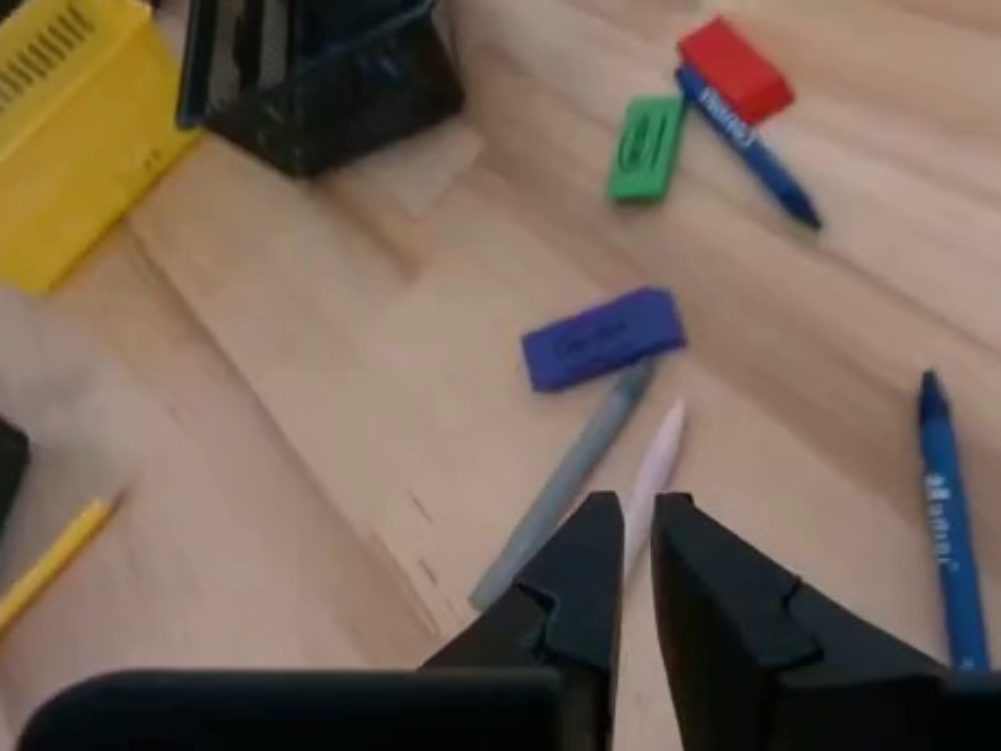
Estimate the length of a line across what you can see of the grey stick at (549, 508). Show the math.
True size ≈ 9.0 cm
Endpoints: (480, 610), (652, 357)
Size in pixels = √((652 - 480)² + (610 - 357)²) = 306 px
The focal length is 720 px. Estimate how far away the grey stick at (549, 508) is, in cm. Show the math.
Distance = focal length × true size / size in pixels = 720 × 9.0 / 306 = 21.2 cm
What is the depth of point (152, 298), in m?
0.32
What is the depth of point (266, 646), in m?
0.23
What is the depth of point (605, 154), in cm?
26.3
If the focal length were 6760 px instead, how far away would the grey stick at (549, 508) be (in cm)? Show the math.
Distance = focal length × true size / size in pixels = 6760 × 9.0 / 306 = 198.8 cm
